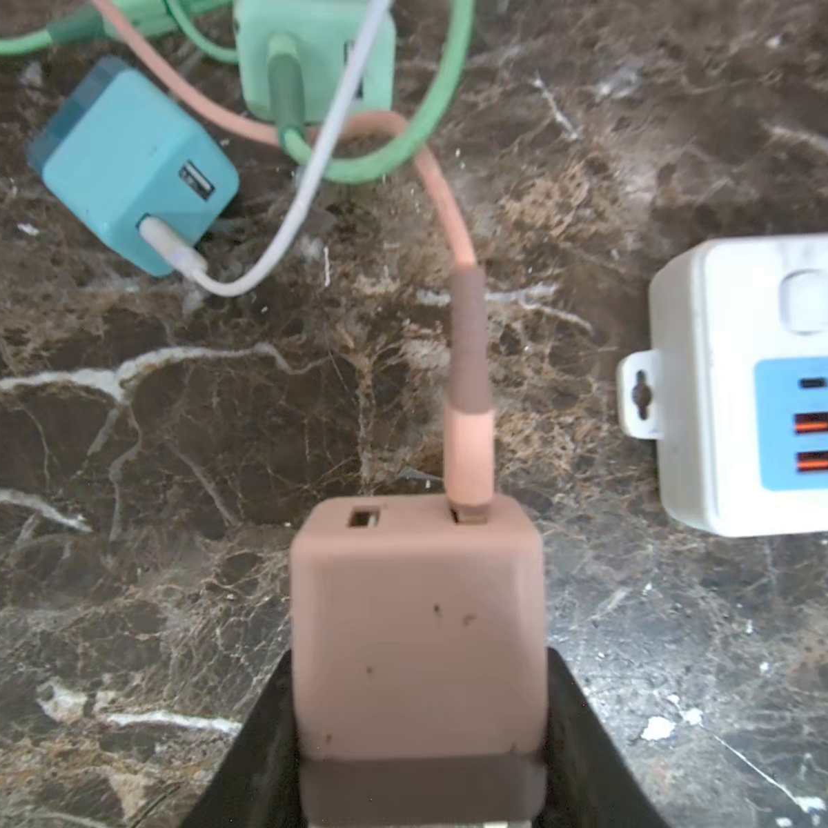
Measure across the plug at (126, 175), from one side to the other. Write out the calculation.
Actual size: about 4.1 cm
Edges: (85, 223), (183, 111)
Apparent size = sqrt((183 - 85)^2 + (223 - 111)^2) = 149 px
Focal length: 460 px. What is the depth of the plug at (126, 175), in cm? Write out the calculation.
Distance from the camera = focal length * actual size / apparent size = 460 * 4.1 / 149 = 12.7 cm
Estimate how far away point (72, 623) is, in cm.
15.7
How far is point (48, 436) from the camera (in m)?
0.157
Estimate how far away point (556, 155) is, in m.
0.159
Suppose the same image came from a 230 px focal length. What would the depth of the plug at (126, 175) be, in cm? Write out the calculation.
Distance from the camera = focal length * actual size / apparent size = 230 * 4.1 / 149 = 6.3 cm
